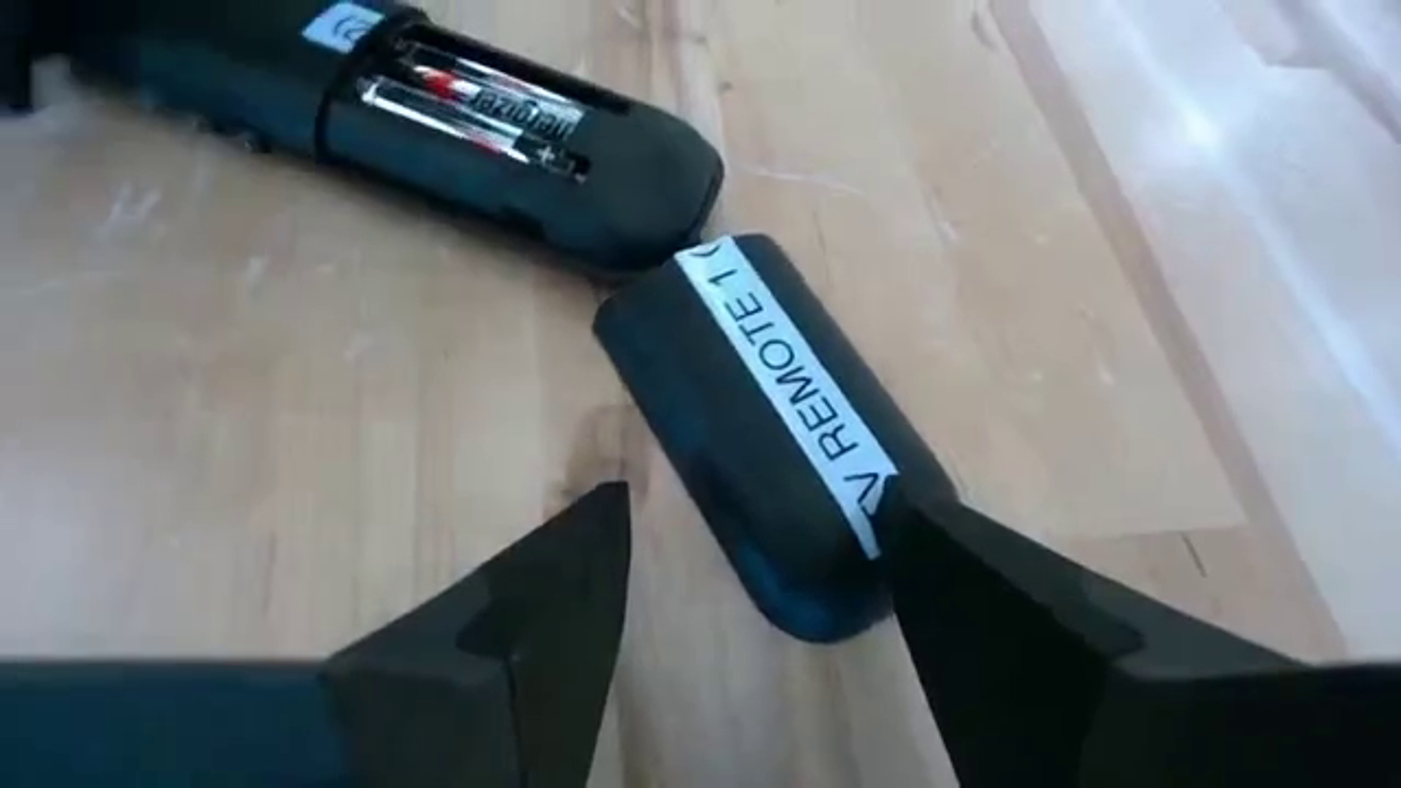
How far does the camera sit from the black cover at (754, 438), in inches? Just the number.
4.2
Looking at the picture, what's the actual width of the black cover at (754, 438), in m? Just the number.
0.035
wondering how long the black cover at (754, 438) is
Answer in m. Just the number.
0.064
